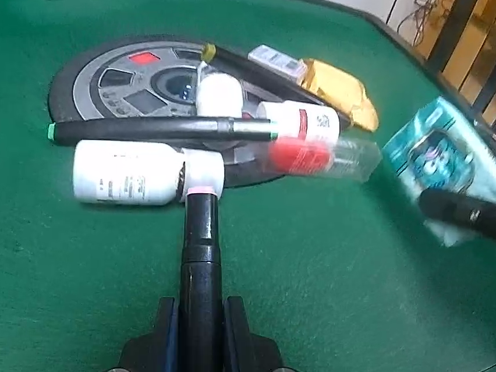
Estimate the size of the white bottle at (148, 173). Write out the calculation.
Physical size ≈ 7.7 cm
Endpoints: (72, 170), (224, 177)
Size in the image = √((224 − 72)² + (177 − 170)²) = 152 px
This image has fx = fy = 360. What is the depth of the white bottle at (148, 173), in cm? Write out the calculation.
Distance = focal length × physical size / size in the image = 360 × 7.7 / 152 = 18.2 cm
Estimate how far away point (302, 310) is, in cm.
17.4
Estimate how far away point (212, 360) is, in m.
0.107
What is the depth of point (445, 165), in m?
0.179
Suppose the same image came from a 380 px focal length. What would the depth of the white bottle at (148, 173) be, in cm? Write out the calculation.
Distance = focal length × physical size / size in the image = 380 × 7.7 / 152 = 19.2 cm
